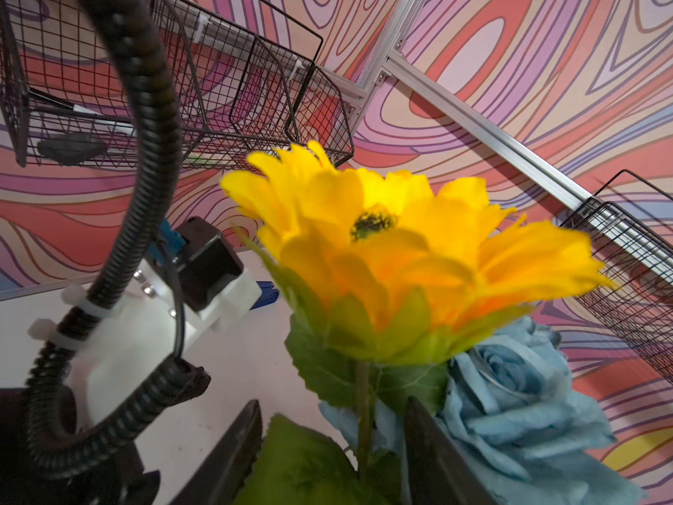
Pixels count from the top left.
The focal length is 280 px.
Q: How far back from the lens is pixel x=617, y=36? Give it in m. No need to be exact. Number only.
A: 0.40
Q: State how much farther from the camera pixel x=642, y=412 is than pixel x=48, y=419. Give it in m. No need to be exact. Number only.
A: 0.34
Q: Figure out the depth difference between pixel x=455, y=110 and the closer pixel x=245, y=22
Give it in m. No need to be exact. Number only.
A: 0.14
